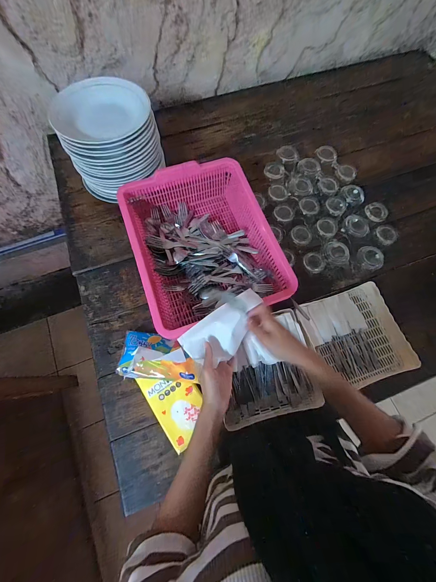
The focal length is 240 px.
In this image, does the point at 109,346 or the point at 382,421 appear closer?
the point at 382,421

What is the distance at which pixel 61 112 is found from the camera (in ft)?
1.83

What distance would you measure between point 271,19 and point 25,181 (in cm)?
103.7

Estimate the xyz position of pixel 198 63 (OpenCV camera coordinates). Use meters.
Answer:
(-0.065, -0.738, 0.784)

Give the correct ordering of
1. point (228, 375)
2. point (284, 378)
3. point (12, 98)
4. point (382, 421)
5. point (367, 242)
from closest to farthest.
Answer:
point (382, 421), point (228, 375), point (284, 378), point (367, 242), point (12, 98)

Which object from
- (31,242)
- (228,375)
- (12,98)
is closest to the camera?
(228,375)

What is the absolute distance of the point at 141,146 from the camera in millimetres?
632

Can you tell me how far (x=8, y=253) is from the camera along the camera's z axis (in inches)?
48.14

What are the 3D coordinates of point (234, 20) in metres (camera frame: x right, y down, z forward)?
(0.049, -0.796, 0.711)

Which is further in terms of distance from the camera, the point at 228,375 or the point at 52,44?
the point at 52,44

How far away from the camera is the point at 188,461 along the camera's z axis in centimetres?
36.1

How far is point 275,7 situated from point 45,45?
2.152 feet

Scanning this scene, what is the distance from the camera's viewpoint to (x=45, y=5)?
22.39 inches

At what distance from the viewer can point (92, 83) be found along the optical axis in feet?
1.84

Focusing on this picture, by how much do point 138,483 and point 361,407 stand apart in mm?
453

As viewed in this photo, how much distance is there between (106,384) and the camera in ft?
1.81

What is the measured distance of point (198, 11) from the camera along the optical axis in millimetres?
666

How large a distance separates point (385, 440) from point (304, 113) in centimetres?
89.1

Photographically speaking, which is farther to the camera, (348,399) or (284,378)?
(284,378)

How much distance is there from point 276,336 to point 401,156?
905 millimetres

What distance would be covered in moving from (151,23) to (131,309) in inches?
30.45

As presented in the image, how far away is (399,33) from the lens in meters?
0.91

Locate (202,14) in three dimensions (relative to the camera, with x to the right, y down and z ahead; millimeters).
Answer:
(-42, -769, 672)
